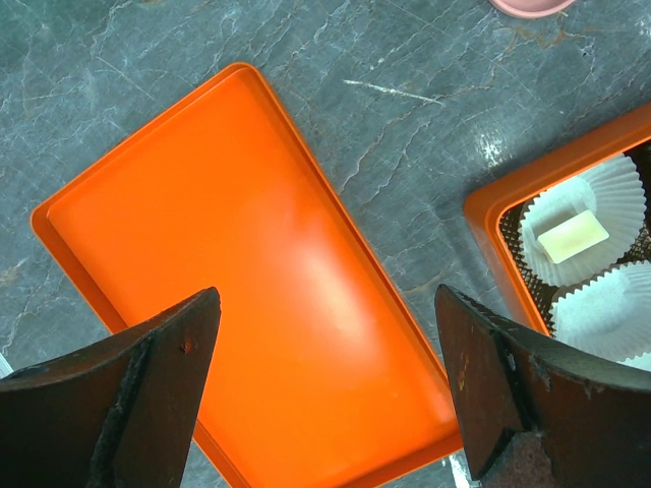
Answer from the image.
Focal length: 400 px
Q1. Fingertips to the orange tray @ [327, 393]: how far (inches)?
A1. 7.6 in from the fingertips.

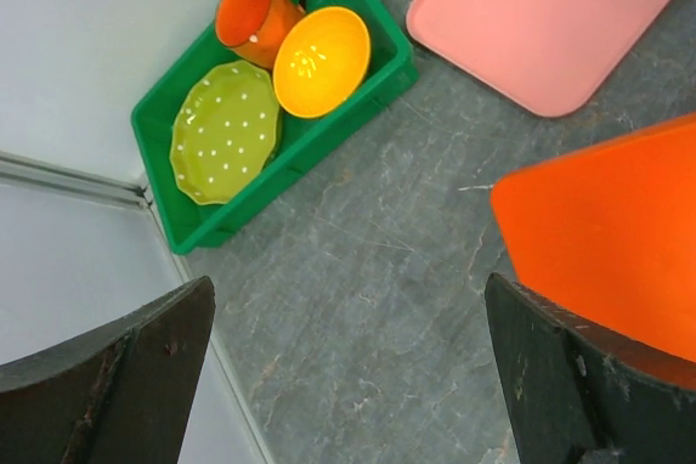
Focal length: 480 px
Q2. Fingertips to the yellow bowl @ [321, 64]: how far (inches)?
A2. 17.0 in from the fingertips.

